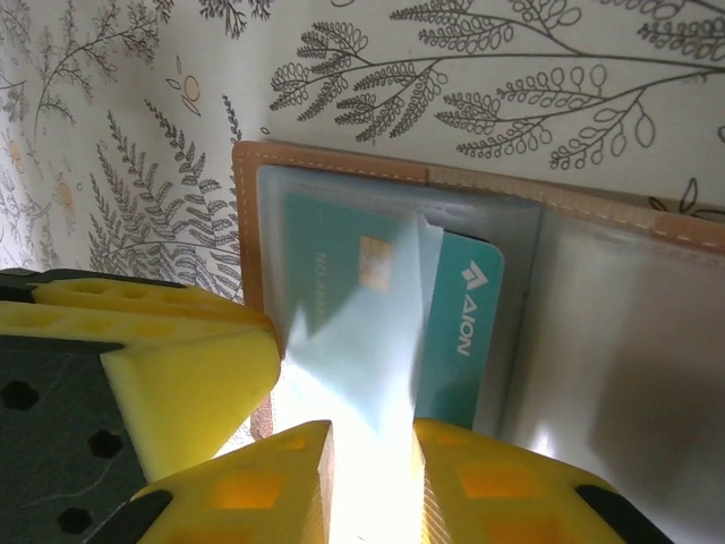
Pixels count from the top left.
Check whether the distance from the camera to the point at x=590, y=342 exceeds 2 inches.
yes

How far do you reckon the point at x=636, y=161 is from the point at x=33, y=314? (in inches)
4.9

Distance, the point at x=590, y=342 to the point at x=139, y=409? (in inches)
3.4

